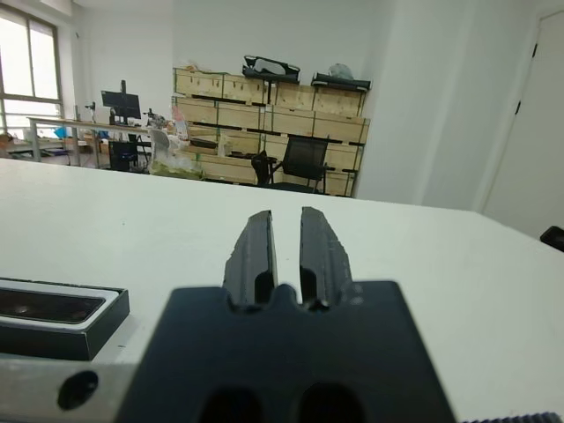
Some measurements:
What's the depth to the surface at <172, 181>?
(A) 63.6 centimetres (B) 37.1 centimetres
A
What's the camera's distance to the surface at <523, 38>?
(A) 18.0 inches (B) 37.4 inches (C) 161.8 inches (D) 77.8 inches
D
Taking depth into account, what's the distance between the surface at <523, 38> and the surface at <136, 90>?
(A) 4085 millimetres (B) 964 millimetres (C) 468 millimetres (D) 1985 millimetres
A
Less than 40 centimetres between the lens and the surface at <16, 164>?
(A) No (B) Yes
A
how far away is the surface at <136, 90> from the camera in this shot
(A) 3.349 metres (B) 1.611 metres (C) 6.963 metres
A
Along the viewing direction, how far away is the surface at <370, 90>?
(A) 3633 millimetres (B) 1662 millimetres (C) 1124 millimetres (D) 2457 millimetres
D
